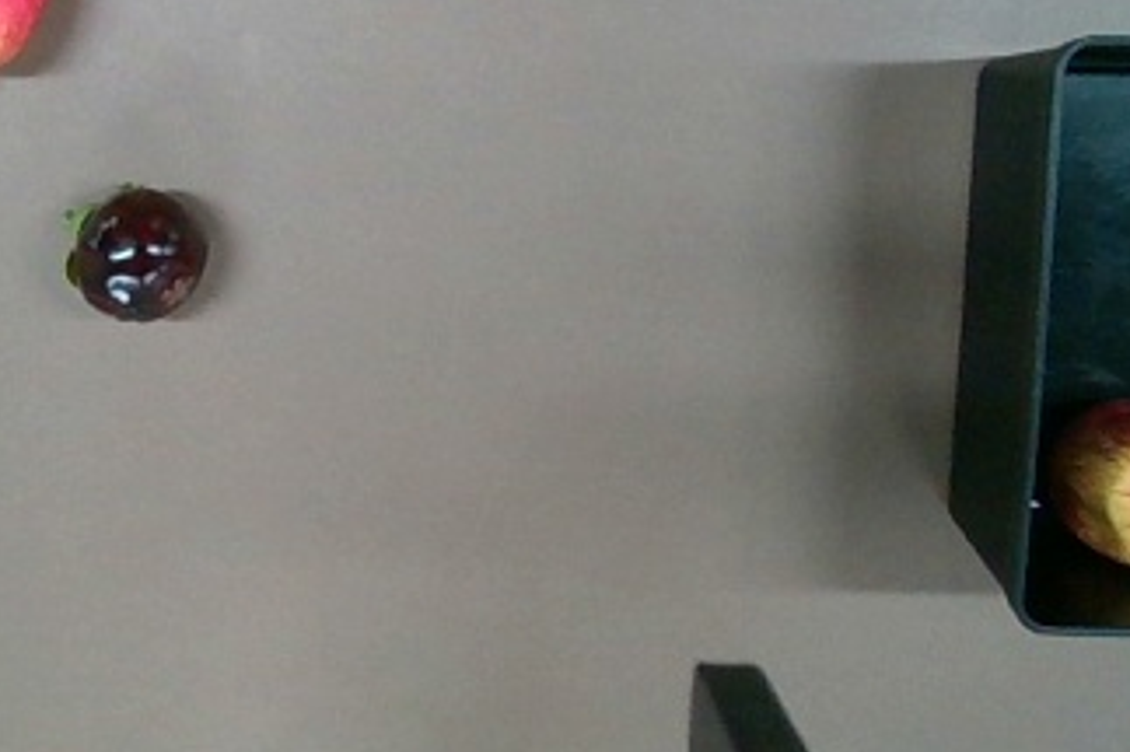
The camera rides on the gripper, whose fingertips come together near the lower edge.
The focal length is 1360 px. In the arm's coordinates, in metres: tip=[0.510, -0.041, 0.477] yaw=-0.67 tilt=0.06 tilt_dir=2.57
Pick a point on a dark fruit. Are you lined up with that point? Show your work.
Dark fruit: at (141, 250)
Spot straight below the gripper: (412, 256)
Offset right in the image ≈ -0.118 m
Offset up in the image ≈ 0.011 m
Image right, in the arm's axes = (cos(yaw), sin(yaw)) = (cos(-0.67), sin(-0.67)) = (0.784, -0.621)
Image up, in the arm's axes = (-sin(yaw), cos(yaw)) = (0.621, 0.784)
Move = offset right × image right + offset up × image up = -0.118 × (0.784, -0.621) + 0.011 × (0.621, 0.784) = (-0.086, 0.082) m
New position = tip + move = (0.510, -0.041) + (-0.086, 0.082) = (0.424, 0.041) m
Distance to move = √((-0.086)² + 0.082²) = 0.119 m
Lined up (within 0.02 m)? 0.119 ≥ 0.02, so no
